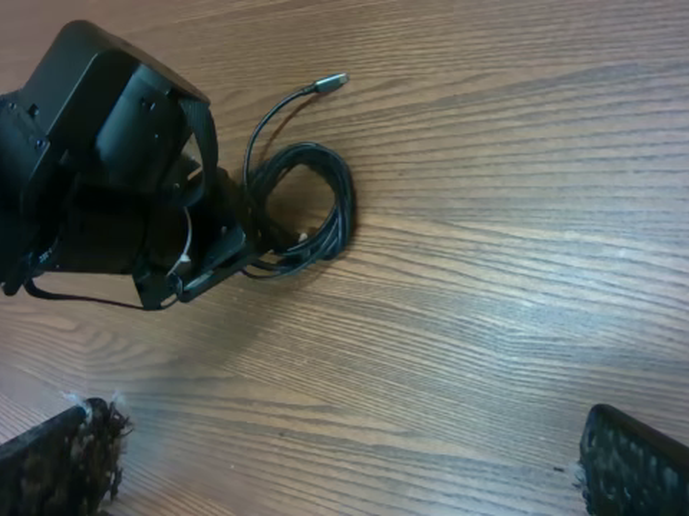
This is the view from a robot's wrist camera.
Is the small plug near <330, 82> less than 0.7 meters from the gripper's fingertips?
yes
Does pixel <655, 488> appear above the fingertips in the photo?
no
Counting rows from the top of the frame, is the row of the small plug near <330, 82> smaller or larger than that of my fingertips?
smaller
